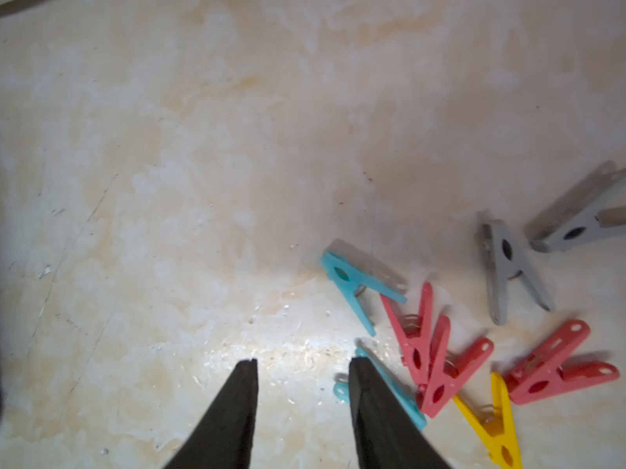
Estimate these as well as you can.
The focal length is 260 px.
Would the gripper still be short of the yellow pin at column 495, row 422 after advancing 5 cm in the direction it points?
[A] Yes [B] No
[B] No

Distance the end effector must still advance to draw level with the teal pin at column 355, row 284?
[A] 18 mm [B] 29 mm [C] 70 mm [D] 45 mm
[C] 70 mm

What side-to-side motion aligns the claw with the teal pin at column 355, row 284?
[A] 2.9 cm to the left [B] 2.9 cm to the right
[B] 2.9 cm to the right

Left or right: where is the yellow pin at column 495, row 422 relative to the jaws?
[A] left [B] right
[B] right

